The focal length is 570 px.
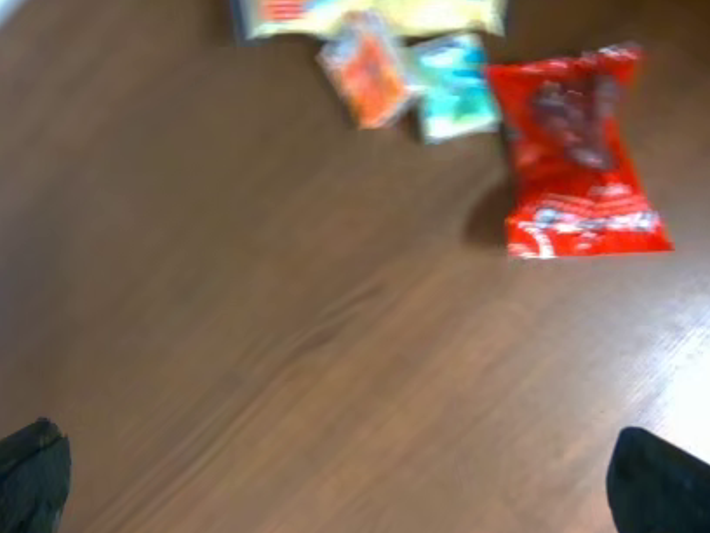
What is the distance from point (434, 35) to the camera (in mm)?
466

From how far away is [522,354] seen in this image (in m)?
0.44

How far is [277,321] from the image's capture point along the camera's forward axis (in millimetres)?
461

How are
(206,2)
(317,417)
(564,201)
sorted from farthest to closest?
(206,2) > (317,417) > (564,201)

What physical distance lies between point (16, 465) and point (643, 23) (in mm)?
519

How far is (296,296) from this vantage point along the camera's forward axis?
18.17 inches

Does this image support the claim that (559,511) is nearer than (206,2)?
Yes

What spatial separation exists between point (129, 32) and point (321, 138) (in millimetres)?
209

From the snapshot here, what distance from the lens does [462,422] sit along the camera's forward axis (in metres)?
0.44

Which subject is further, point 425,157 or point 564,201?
point 425,157

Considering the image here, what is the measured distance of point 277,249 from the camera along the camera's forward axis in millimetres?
467

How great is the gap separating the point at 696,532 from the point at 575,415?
0.38 meters

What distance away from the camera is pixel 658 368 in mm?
428

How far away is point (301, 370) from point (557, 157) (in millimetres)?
258

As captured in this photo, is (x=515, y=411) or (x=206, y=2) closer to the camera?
(x=515, y=411)

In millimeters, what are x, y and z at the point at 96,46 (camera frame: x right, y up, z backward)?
(-238, 203, -503)

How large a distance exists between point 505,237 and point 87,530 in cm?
41.4

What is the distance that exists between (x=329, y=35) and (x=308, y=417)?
0.993 feet

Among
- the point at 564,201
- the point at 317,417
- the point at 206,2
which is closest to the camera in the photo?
the point at 564,201

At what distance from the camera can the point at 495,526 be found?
0.43m

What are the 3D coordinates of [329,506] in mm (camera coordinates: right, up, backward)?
(-20, -185, -443)

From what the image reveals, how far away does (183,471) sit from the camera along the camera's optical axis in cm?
45.7

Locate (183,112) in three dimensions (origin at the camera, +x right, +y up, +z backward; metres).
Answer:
(-0.151, 0.136, -0.488)
